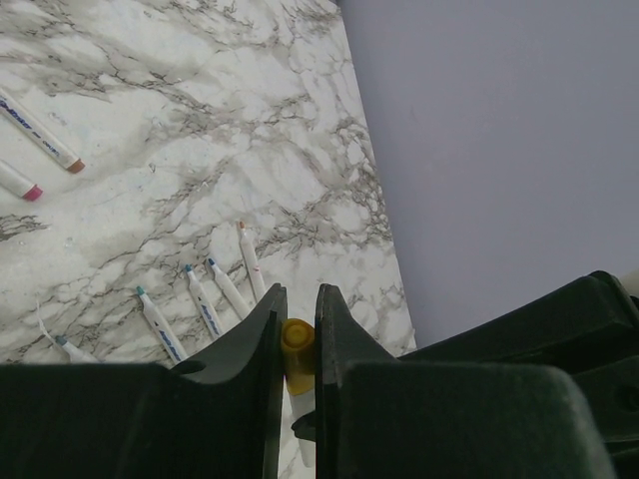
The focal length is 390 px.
Q: Which is closer: point (577,147), point (140,243)?
A: point (140,243)
Q: Which is closer: point (353,77), point (552,342)?
A: point (552,342)
Q: Which is closer: point (374,67), point (536,41)?
A: point (536,41)
